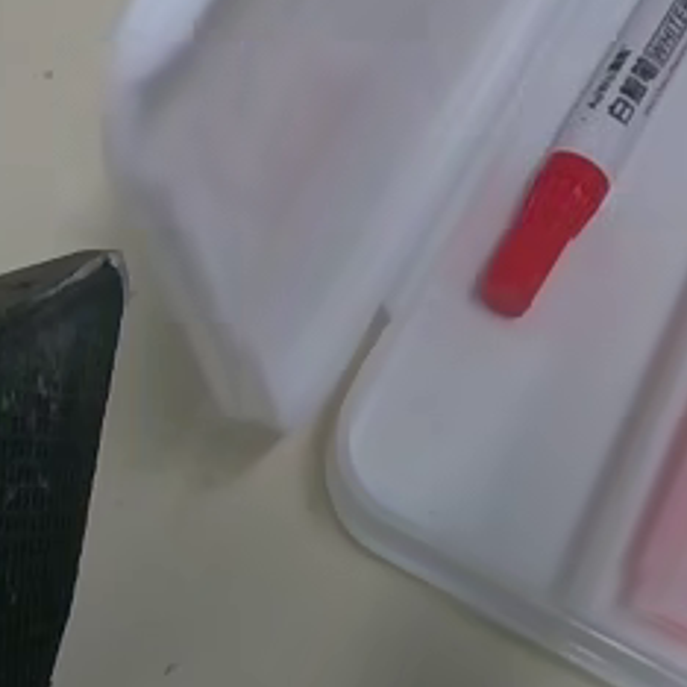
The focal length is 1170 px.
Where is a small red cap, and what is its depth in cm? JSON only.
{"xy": [568, 189], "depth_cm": 21.3}
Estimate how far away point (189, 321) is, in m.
0.145
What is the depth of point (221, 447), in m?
0.190
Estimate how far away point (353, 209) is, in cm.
20.2
